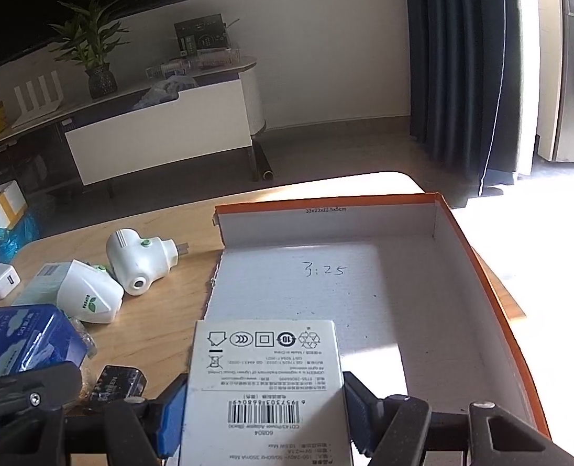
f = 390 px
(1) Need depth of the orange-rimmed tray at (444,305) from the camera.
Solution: 30.2 cm.
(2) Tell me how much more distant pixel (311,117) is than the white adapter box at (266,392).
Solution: 157.1 cm.
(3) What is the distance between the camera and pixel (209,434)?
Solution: 10.3 cm.
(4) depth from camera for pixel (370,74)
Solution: 159.6 cm.
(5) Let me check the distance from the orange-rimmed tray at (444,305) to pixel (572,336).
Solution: 69.4 cm.
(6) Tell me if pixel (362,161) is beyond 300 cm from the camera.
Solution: No.
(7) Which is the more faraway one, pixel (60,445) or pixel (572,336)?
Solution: Pixel (572,336).
